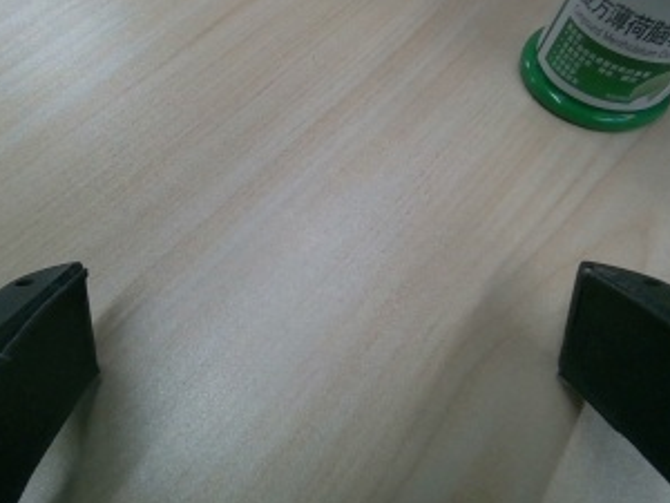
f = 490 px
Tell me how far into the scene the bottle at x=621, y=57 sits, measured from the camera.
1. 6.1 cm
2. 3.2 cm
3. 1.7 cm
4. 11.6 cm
4.
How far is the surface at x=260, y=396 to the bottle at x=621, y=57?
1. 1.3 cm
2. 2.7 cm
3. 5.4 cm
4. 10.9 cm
4.
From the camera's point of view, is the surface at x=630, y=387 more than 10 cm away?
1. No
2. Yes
1.
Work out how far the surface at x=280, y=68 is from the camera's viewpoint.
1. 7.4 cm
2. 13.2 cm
2.
